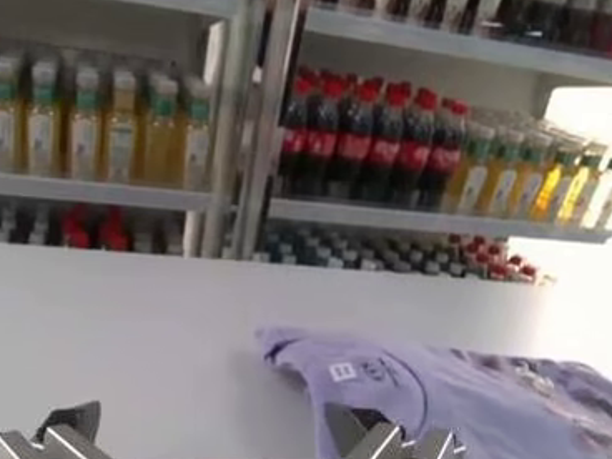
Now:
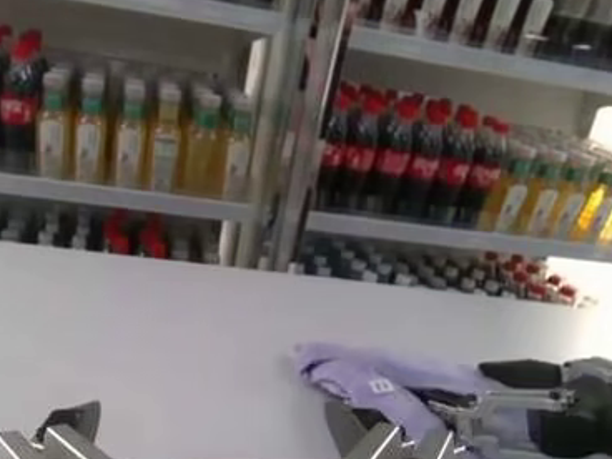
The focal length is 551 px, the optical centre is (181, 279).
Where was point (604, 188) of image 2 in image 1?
[560, 168]
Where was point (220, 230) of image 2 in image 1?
[184, 221]
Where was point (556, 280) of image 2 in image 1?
[517, 260]
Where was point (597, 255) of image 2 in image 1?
[556, 234]
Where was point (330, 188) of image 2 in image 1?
[292, 175]
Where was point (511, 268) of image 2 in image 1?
[474, 250]
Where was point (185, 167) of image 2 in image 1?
[143, 157]
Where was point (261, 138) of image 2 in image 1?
[222, 126]
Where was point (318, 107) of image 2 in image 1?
[277, 92]
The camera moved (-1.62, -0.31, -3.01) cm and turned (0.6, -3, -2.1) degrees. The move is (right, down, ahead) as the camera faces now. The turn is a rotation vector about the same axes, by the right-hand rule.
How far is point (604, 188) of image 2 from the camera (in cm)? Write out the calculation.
Match in image 1: (560, 168)
Lens distortion: small
Without the rotation = (560, 168) rotated by (-0.6, 3, 2.1) degrees = (607, 185)
Shift in x = 607 - 604 = 3 px, too small to triangulate
Estimated depth ≈ 119.6 cm
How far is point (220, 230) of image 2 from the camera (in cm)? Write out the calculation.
Match in image 1: (184, 221)
Lens distortion: small
Without the rotation = (184, 221) rotated by (-0.6, 3, 2.1) degrees = (215, 227)
Shift in x = 215 - 220 = -5 px, too small to triangulate
Estimated depth ≈ 142.1 cm
